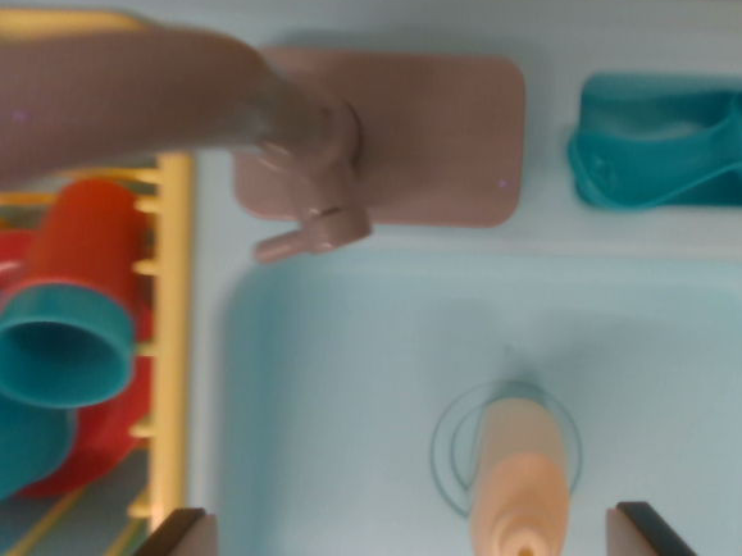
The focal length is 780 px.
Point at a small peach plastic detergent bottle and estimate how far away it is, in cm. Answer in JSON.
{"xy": [519, 516], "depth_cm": 21.9}
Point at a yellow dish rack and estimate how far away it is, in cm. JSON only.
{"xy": [163, 431], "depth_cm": 24.0}
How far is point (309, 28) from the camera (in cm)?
23.6
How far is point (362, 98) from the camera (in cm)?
21.8
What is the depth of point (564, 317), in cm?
30.4
